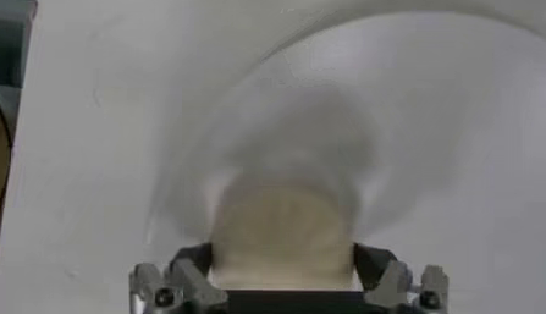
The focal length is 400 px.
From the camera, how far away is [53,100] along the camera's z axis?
246mm

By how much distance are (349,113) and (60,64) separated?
0.596 feet

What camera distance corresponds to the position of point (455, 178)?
0.245m

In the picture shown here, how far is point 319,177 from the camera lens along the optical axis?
0.242 meters

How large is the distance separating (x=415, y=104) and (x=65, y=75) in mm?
216

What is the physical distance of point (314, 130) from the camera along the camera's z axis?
23.9 cm

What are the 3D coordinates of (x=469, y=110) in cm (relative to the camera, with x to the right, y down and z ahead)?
(11.7, -2.8, 23.9)

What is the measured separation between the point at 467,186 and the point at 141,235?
0.202 meters

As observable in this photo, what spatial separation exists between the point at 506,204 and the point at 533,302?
0.062 m

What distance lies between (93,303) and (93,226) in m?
0.048

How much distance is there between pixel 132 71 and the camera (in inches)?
9.72

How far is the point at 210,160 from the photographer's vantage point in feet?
0.747

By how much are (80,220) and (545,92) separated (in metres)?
0.288

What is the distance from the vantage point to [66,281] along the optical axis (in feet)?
0.800

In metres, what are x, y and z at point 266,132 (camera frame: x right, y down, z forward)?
(-0.004, -0.014, 0.234)

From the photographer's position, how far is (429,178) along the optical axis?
0.802 feet

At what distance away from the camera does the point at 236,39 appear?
0.248 metres

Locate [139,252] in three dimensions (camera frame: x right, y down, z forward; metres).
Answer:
(-0.083, 0.059, 0.245)
